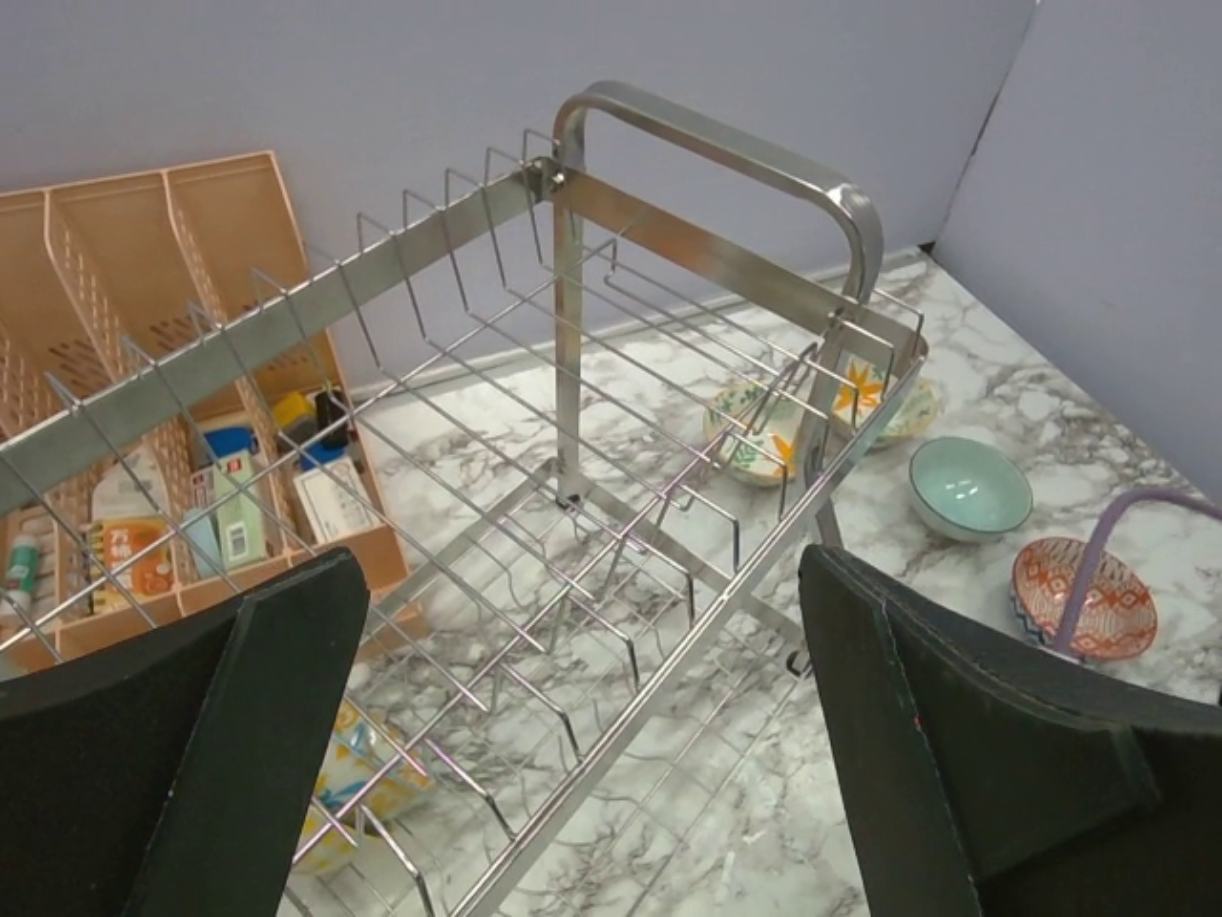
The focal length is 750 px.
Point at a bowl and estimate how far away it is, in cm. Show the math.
Position in the image: (969, 491)
Edges: (913, 490), (1030, 490)
Apparent size = 1030 - 913 = 117 px
Real size ≈ 10.9 cm
Depth = focal length · real size / apparent size = 750 · 10.9 / 117 = 69.9 cm
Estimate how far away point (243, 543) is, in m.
0.605
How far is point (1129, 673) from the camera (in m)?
0.649
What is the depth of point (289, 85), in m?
0.586
